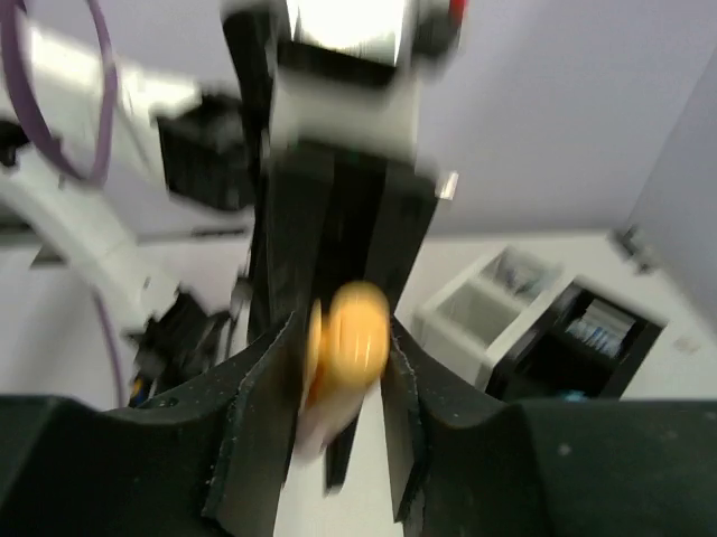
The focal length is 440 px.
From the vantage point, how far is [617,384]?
16.20 inches

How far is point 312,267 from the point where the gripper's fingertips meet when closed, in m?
0.024

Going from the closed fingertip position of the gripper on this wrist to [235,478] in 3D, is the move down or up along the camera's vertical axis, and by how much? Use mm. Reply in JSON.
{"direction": "down", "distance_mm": 18}

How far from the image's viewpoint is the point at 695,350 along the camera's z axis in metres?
0.594

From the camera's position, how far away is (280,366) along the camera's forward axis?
11.4cm

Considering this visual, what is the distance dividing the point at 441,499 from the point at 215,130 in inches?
9.59

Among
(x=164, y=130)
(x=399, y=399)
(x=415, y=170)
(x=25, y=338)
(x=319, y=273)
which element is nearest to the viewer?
(x=399, y=399)

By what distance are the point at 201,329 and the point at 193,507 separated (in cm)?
47.0

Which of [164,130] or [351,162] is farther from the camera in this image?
[164,130]

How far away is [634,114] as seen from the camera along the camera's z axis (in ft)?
2.347

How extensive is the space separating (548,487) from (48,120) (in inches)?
14.72

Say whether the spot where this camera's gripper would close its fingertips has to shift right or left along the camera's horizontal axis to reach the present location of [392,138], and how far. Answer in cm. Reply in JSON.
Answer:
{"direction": "right", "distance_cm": 1.9}

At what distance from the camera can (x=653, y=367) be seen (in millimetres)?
576

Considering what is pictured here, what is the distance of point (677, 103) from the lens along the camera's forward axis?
0.707 meters

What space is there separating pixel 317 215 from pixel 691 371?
24.93 inches

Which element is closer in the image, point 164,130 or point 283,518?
point 164,130

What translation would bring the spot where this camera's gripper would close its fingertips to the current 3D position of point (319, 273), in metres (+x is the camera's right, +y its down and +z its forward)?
(-0.010, -0.017, 0.038)

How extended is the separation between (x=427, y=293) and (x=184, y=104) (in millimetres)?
482

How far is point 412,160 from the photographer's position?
6.60 inches

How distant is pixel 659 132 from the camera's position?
74.1 cm

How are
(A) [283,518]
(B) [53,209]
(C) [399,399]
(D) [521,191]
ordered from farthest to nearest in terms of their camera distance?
(D) [521,191] → (A) [283,518] → (B) [53,209] → (C) [399,399]

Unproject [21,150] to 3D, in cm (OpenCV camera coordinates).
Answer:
(-28.3, -10.5, 36.5)

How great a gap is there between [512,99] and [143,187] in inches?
24.26

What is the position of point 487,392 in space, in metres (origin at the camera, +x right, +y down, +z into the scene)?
(0.143, 0.130, 0.485)

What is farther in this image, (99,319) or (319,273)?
(99,319)

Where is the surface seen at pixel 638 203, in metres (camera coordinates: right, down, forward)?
(0.537, -0.139, 0.836)

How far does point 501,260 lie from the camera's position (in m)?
0.567
